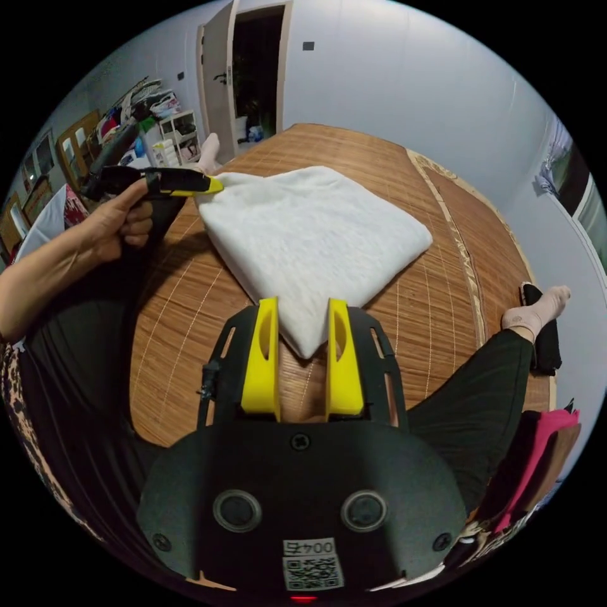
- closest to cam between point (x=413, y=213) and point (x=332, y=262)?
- point (x=332, y=262)
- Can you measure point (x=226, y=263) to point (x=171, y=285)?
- 151 mm
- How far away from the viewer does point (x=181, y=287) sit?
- 341 mm
